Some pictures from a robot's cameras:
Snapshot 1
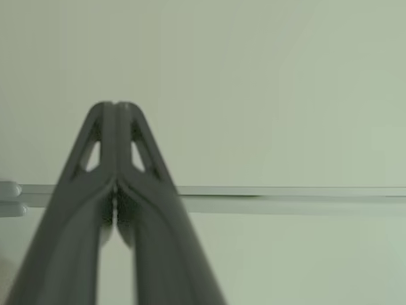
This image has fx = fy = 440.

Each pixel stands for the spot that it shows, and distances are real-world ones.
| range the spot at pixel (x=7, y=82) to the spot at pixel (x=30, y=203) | 28.3 cm |
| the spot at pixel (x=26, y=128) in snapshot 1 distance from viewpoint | 75.7 cm |
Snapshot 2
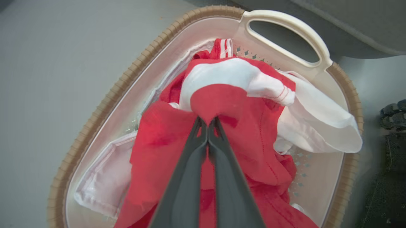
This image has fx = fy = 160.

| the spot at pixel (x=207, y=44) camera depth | 20.2 cm |
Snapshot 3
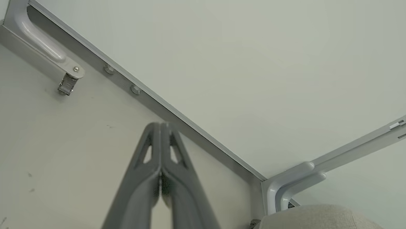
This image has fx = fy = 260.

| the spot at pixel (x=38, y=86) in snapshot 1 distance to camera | 70.1 cm |
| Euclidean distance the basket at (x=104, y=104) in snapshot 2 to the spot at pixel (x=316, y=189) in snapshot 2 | 22.0 cm |
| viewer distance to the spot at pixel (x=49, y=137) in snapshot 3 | 47.3 cm |
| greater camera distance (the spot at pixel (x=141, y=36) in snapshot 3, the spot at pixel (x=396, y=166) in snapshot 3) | the spot at pixel (x=396, y=166) in snapshot 3 |
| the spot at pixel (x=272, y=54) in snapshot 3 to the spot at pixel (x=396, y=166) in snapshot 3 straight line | 56.1 cm |
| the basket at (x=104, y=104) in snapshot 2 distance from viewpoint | 14.2 cm |
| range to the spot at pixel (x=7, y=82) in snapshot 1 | 68.8 cm |
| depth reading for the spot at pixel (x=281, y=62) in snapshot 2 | 17.6 cm |
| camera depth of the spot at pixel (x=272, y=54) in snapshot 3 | 69.4 cm |
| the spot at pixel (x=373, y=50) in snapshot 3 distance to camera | 67.5 cm |
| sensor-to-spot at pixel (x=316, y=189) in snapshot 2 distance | 15.0 cm |
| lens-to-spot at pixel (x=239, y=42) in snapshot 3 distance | 68.0 cm |
